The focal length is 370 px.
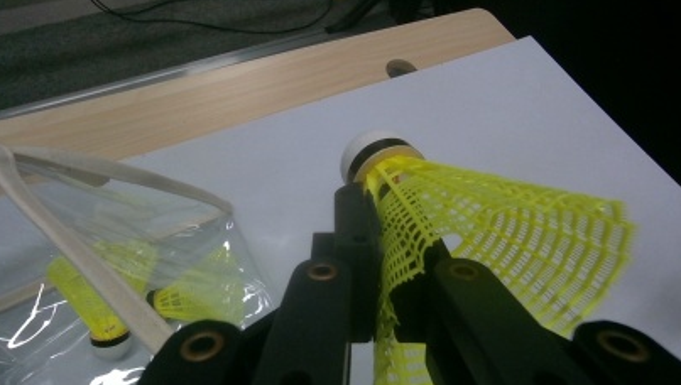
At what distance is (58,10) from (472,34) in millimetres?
1406

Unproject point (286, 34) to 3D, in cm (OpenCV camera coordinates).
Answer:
(-21.6, -63.1, 145.5)

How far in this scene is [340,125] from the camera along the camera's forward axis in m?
0.43

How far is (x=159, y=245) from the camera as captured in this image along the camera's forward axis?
319 mm

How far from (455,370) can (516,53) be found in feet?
2.02

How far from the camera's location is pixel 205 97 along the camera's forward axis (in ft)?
1.41

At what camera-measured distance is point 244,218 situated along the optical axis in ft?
1.15

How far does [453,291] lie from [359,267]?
0.071 ft

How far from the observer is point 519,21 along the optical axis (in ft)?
3.78

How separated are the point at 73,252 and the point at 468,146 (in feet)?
1.39

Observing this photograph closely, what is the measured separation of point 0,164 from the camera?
0.478 ft

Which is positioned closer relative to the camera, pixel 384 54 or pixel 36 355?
pixel 36 355

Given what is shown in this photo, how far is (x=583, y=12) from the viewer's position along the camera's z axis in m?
0.94

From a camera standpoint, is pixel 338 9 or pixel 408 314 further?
pixel 338 9

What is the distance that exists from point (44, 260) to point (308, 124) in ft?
0.90

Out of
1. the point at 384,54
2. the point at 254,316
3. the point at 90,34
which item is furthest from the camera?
the point at 90,34

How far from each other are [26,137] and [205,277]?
0.782 feet

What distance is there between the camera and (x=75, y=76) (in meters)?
1.16

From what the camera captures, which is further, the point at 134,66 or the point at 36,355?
the point at 134,66

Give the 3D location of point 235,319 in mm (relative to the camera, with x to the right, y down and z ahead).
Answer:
(-85, 103, 296)

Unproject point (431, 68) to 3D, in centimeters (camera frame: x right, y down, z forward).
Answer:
(12.7, -17.3, 50.9)

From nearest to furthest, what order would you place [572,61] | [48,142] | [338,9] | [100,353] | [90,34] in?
[100,353], [48,142], [572,61], [90,34], [338,9]

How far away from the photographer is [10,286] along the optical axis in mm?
282
